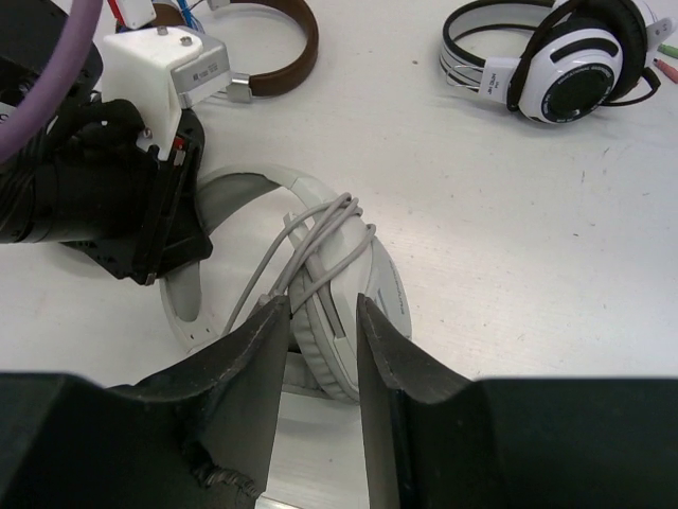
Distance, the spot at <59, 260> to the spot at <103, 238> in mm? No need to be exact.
222 mm
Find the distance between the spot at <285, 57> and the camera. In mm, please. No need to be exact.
495 mm
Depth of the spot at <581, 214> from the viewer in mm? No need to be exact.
416 mm
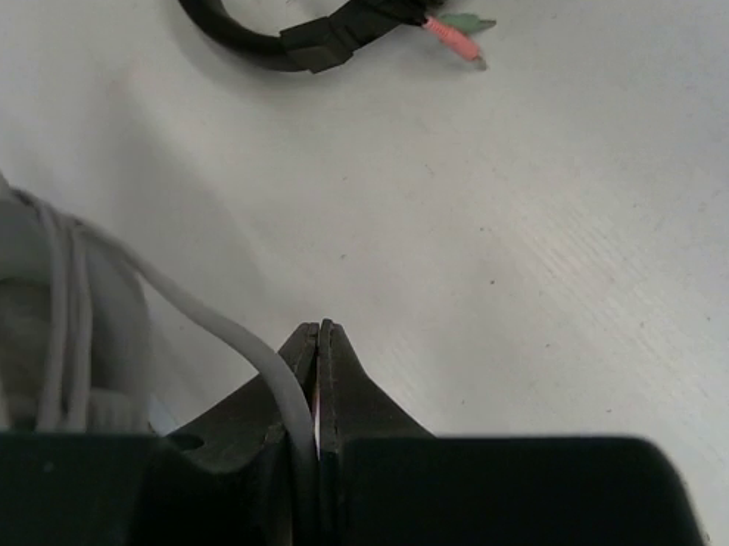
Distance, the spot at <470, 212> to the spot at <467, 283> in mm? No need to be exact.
36 mm
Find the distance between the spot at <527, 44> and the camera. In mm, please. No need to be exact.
288 mm
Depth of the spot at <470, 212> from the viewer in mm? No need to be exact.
292 mm
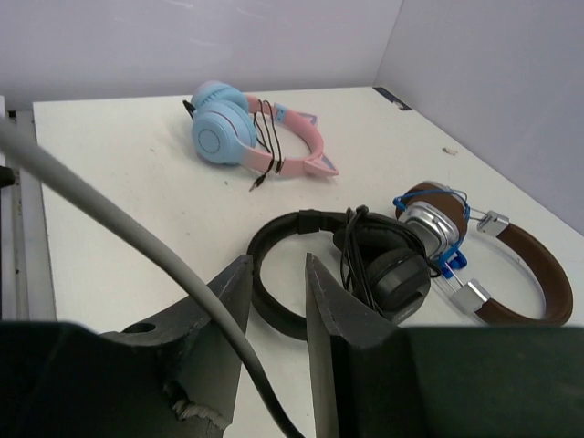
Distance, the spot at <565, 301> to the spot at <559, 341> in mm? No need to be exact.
460 mm
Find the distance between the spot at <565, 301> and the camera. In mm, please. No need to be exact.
394 mm
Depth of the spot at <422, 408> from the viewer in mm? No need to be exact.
36 mm
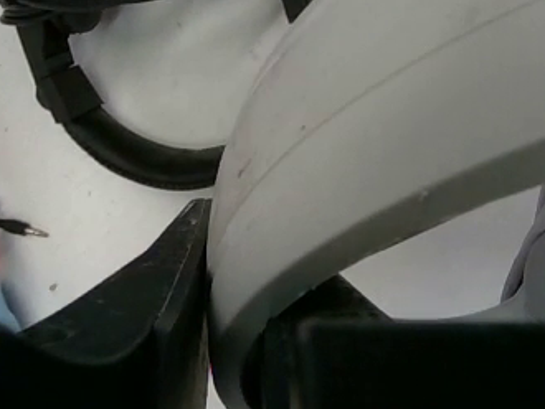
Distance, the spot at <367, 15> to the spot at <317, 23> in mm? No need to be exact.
11 mm
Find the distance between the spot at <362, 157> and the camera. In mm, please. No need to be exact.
74 mm
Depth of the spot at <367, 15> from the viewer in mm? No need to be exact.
84 mm
